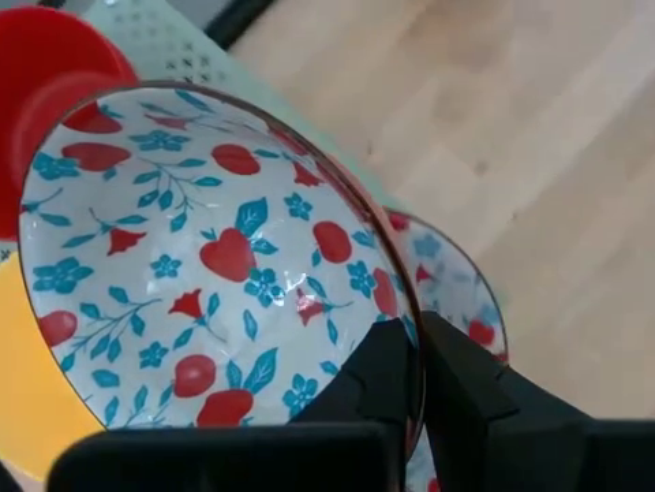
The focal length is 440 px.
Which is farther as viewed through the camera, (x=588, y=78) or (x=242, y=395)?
(x=588, y=78)

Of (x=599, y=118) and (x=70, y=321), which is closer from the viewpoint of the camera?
(x=70, y=321)

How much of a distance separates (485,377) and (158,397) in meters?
0.120

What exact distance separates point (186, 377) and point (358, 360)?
0.309 feet

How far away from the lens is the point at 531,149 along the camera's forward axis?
37.0 centimetres

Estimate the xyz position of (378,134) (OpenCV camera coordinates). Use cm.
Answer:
(4.6, -9.9, 39.4)

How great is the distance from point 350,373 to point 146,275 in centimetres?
10.3

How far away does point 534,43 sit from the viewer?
378 mm

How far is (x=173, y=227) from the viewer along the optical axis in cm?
14.8

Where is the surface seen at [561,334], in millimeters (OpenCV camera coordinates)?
(196, 74, 353)

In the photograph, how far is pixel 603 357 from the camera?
34.6cm

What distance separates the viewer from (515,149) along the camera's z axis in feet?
1.223

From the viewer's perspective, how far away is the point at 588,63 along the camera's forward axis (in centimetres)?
36.8

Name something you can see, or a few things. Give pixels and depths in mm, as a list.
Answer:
- white floral bowl (198, 260): 150 mm
- yellow bowl (6, 369): 228 mm

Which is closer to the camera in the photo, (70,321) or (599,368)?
(70,321)

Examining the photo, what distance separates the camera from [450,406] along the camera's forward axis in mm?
72

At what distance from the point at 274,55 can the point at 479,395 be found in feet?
1.353

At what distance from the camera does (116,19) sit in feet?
0.958
